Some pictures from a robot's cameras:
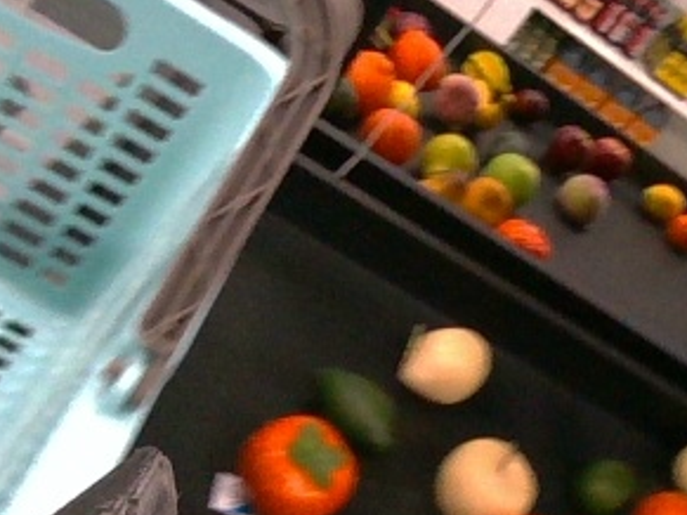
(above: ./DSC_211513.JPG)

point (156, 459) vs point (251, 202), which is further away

Point (251, 202)

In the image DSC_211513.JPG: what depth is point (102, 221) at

53.0 cm

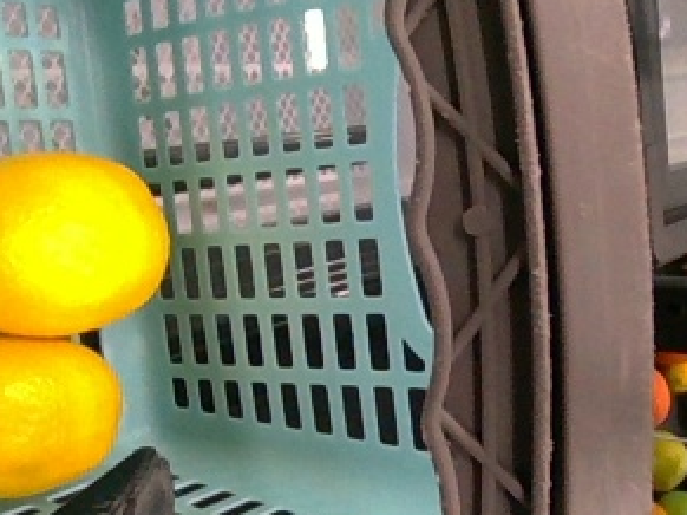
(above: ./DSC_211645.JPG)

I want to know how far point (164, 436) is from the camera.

42.1 cm

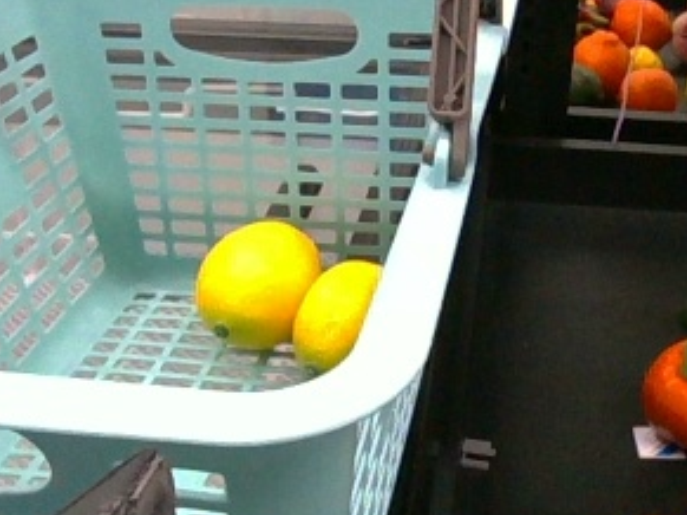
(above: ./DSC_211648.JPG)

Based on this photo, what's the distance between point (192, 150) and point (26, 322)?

13.7 cm

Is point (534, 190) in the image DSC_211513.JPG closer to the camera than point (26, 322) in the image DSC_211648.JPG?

No

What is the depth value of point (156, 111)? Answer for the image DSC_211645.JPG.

39.9 cm

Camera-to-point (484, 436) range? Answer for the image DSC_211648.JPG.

71.2 cm

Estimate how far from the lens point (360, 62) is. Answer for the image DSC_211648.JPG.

53.2 cm

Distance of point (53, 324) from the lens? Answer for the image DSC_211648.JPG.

54.9 cm

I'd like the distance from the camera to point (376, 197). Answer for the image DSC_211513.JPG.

115.9 cm

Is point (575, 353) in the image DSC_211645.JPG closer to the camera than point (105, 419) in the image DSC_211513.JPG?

Yes

